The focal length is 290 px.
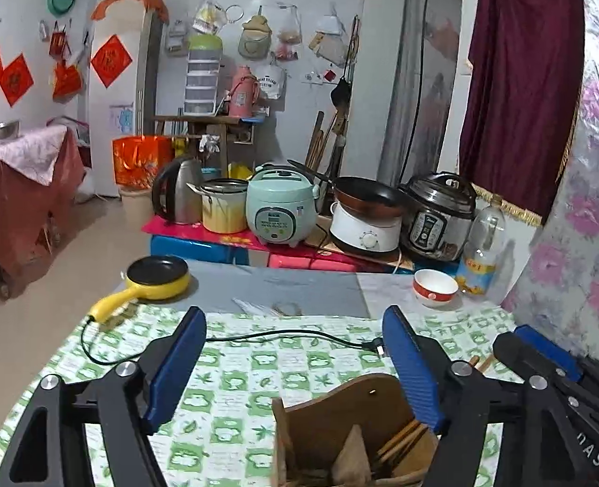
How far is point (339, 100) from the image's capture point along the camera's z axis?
6.731 feet

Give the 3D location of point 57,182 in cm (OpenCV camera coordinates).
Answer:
(-137.8, -33.7, 119.9)

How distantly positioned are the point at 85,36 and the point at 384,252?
3029mm

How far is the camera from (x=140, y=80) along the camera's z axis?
1.71m

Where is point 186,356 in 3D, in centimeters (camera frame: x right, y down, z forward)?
(-4.3, 4.3, 9.9)

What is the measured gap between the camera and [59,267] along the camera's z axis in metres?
1.25

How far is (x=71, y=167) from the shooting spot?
129.8 centimetres

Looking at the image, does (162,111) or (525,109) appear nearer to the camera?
(525,109)

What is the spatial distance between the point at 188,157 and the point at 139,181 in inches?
40.69

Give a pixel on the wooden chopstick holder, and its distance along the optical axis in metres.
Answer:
(341, 447), 0.231 metres

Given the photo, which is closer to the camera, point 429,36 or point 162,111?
point 429,36

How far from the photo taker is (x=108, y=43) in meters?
1.47

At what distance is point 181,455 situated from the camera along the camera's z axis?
10.35 inches

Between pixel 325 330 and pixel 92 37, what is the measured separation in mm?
3002

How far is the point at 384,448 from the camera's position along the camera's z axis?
9.04 inches

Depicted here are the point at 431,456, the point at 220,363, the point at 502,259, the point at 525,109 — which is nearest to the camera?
the point at 431,456

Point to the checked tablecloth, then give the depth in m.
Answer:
(238,367), 0.427 m

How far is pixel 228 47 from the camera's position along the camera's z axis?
6.116 ft

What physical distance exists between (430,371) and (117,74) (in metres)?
2.48
